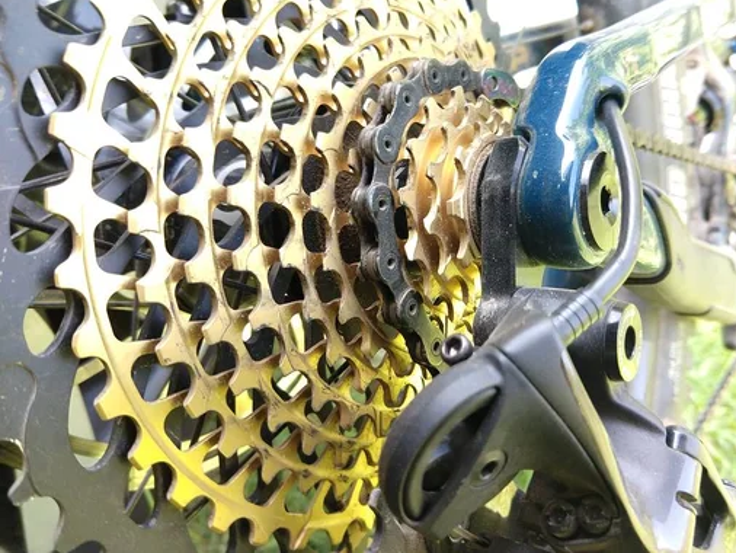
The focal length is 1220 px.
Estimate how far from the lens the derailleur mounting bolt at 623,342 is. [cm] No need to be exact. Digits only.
26
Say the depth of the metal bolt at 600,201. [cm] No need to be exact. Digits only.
27
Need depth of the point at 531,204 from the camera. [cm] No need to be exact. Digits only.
27
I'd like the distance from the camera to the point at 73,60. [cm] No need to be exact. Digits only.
23
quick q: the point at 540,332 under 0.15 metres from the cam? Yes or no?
no
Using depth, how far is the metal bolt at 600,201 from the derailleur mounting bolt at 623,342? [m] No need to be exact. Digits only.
0.03
